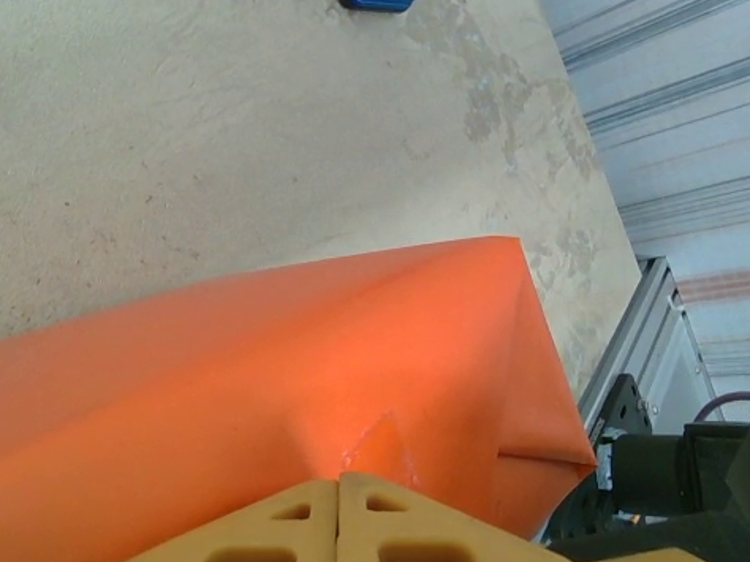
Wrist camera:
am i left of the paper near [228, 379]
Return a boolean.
false
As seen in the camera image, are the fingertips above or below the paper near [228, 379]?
below
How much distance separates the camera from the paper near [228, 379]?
~8.9 centimeters
